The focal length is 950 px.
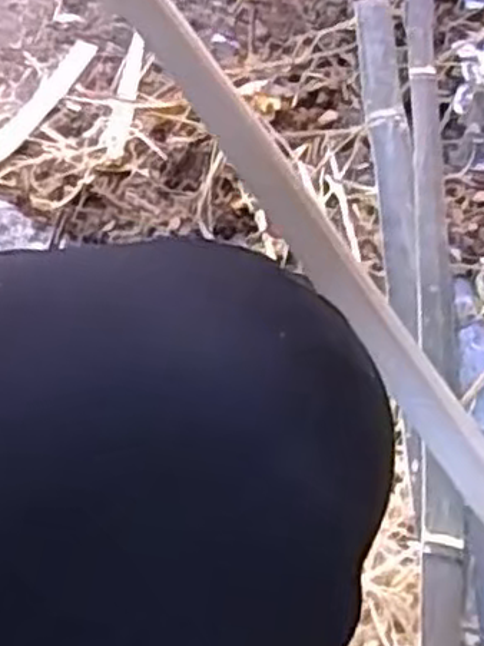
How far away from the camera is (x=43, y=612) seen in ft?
0.991

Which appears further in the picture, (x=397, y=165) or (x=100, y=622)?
(x=397, y=165)

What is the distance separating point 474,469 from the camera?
1.611 ft

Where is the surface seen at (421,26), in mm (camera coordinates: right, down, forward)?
(184, -304, 943)

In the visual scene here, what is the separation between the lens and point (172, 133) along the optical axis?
0.937 metres

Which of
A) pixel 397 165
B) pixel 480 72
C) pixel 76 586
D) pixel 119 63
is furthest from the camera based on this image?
pixel 119 63

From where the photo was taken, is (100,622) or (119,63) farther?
(119,63)

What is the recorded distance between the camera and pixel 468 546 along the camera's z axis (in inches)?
23.62

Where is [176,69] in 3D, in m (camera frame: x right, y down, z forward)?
(-0.035, -0.136, 0.503)

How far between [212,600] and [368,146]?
2.078ft

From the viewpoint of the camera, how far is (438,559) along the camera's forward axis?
1.954 feet

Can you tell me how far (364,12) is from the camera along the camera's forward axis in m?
0.975

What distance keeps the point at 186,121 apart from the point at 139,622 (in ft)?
2.246

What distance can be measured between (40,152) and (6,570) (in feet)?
2.304

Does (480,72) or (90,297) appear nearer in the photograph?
(90,297)

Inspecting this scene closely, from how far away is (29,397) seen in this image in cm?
31.4

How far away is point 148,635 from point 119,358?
0.280 ft

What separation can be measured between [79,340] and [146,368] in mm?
25

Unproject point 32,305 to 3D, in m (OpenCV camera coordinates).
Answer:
(-0.070, -0.006, 0.323)

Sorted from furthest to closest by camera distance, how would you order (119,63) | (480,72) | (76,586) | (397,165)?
(119,63), (480,72), (397,165), (76,586)

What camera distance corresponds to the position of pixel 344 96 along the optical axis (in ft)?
3.058

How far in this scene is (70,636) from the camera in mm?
302

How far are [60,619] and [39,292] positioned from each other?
0.103 metres
